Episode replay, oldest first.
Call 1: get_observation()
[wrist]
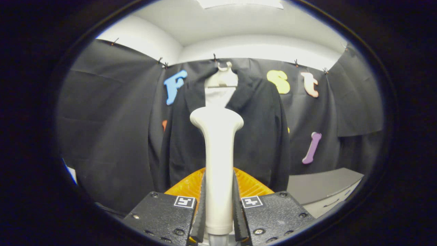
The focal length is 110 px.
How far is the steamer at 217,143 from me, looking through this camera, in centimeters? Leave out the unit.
12.9

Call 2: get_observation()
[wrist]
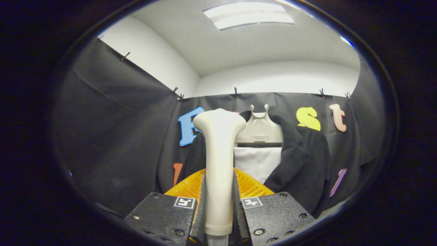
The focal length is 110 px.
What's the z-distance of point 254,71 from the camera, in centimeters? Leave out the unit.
142.3

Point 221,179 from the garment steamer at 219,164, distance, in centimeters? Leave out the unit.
2.1

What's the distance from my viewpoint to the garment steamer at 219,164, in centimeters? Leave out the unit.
11.3

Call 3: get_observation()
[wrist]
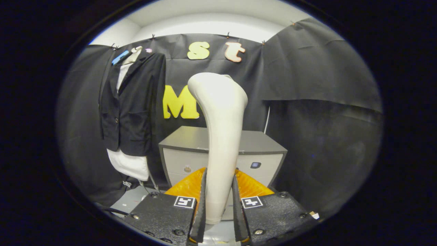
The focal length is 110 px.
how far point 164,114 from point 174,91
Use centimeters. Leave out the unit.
22.9

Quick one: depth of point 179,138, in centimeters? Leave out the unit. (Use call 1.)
35.2

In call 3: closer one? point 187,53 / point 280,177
point 280,177

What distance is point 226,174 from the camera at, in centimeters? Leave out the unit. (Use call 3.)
10.5

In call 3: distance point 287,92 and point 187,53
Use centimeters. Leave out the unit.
89.5

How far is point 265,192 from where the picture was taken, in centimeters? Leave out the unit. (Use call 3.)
7.3

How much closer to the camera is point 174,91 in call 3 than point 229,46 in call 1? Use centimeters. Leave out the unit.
47.9

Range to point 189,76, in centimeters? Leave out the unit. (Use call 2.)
178.8

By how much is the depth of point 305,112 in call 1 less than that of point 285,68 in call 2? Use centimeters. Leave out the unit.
51.9

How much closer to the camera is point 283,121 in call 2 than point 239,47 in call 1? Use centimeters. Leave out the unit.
94.4

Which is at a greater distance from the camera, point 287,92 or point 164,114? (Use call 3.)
point 164,114

